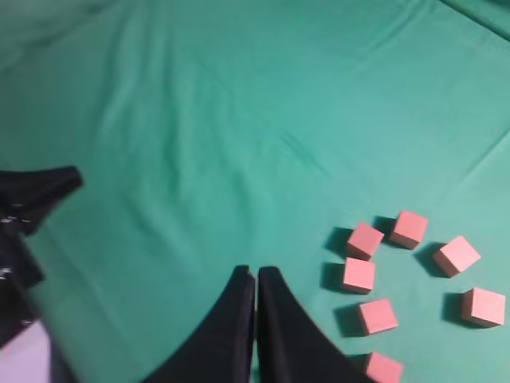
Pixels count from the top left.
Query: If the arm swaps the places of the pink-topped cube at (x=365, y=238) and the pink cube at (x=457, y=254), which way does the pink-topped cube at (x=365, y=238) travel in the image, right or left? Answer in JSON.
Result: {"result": "right"}
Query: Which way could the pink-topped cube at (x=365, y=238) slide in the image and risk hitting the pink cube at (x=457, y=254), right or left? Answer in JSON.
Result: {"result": "right"}
